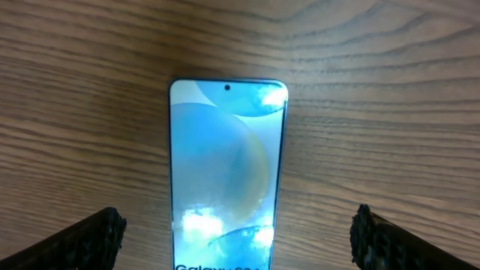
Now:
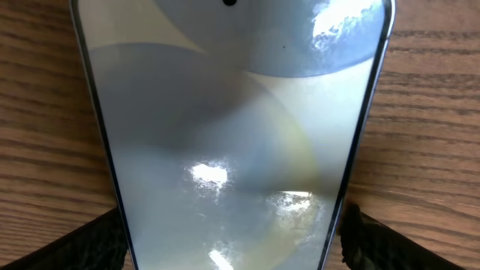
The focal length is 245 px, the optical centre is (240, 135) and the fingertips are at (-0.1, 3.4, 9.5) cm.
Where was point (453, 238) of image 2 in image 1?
[346, 204]
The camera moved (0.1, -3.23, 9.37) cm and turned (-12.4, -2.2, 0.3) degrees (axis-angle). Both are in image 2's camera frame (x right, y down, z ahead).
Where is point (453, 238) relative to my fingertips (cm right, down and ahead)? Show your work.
Match in image 1: (346, 204)
Lens distortion: small
Without the rotation = (346, 204) rotated by (12.4, 2.2, -0.3) degrees = (354, 149)
Parallax in x = 354 − 453 = -99 px
Pixels from centre = 354 − 240 = 114 px
Depth = (focal length × move right − pixels from centre × move ahead) / parallax = (245 × 0.1 − 114 × 9.37) / (-99) = (24.5 − 1068.18) / (-99) = -1043.68 / (-99) = 10.5 cm
Right of the camera = (x − centre x) × depth / focal length = (453 − 240) × 10.5 / 245 = 9.1 cm
Down from the camera = (y − centre y) × depth / focal length = (238 − 135) × 10.5 / 245 = 4.4 cm
Offset = (right, down, depth) − fingertips = (9.1, 4.4, 10.5) − (-0.1, 3.4, 9.5) = (9.2, 1.0, 1.0) cm
Between the fingers? no
